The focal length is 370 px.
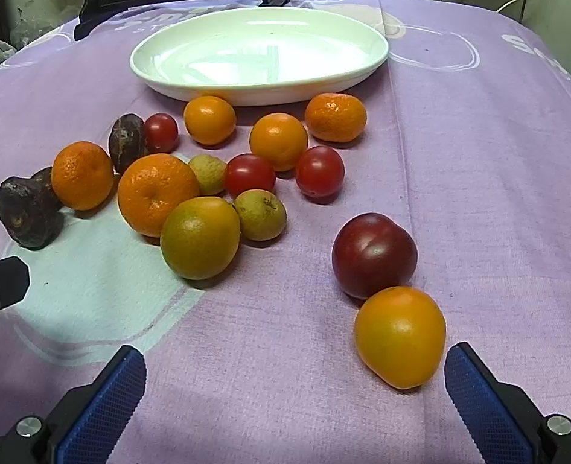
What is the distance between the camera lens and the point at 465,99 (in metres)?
0.299

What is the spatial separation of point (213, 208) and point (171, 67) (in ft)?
0.840

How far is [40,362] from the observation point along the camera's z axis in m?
0.148

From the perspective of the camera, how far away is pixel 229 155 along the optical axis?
0.832ft

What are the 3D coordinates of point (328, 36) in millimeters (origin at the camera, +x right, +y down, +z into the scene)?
(48, -226, 386)

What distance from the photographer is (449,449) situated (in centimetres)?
12.0

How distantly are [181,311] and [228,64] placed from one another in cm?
27.8

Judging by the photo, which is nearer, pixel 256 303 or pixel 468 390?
pixel 468 390

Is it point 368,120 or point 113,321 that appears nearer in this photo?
point 113,321

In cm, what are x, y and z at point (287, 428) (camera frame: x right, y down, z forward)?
(0.0, 7.7, 13.2)

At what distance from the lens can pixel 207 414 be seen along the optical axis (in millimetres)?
136

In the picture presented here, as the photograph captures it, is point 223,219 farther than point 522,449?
Yes

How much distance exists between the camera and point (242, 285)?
0.180 metres

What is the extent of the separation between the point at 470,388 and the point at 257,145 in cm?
18.1

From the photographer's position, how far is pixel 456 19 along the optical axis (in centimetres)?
46.2

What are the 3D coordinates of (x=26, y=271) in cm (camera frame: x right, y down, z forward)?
(-10.7, 1.5, 12.6)

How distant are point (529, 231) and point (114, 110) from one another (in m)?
0.347

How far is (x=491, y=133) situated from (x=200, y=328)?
26.1 cm

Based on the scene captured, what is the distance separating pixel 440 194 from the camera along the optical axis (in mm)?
219

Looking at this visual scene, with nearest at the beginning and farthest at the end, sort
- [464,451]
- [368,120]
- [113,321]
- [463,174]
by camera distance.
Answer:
[464,451]
[113,321]
[463,174]
[368,120]

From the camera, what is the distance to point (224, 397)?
0.142 meters

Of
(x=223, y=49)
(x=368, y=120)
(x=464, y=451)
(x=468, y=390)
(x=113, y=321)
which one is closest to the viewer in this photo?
(x=468, y=390)

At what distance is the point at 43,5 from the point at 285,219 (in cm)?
167.2
